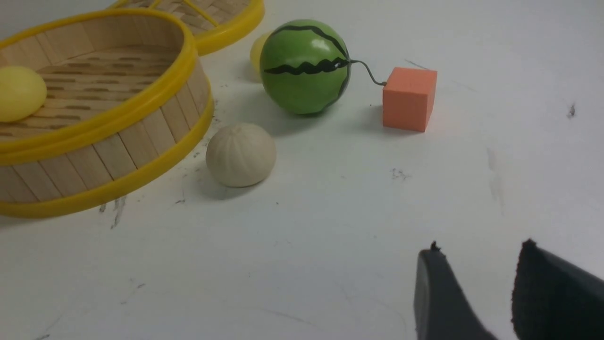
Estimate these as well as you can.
what is distance of pixel column 209, row 180 to the camera
(in millimetres) Just the number. 335
Which has the larger distance to the camera, pixel column 442, row 19 or pixel column 382, row 172? pixel column 442, row 19
Need depth of pixel column 178, row 224 from the camera. (in millimetres) Just the number. 308
Need the farther of pixel column 524, row 16 and pixel column 18, row 168 from the camera. pixel column 524, row 16
